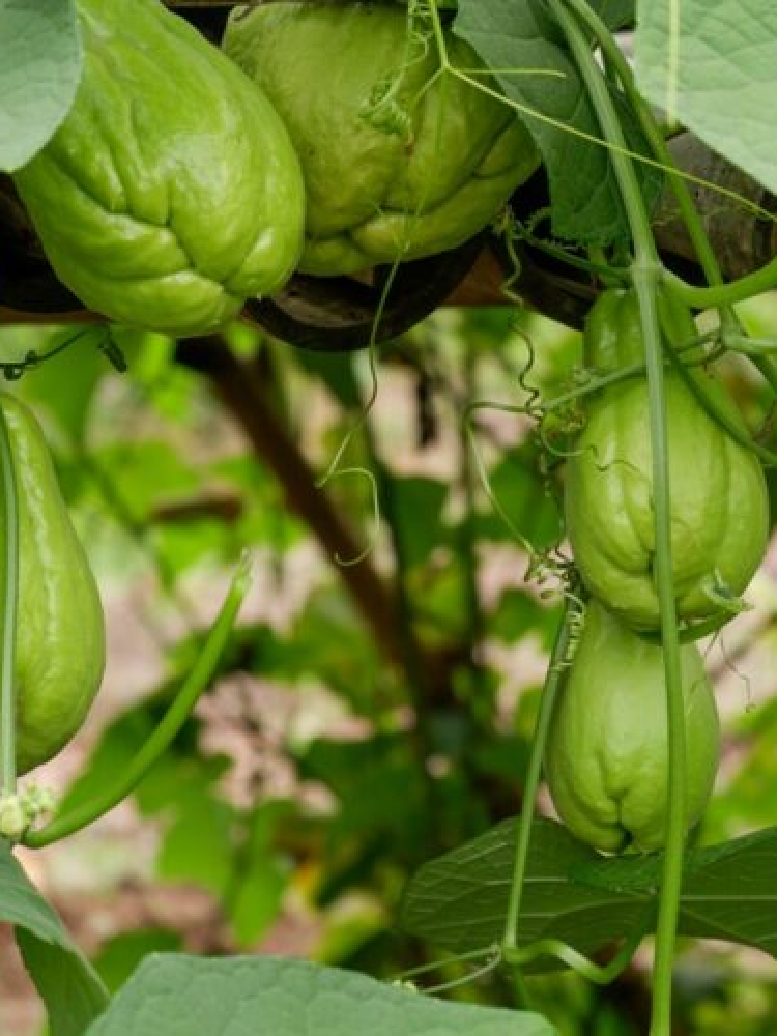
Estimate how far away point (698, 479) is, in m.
1.804
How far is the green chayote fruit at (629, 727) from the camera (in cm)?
184.9
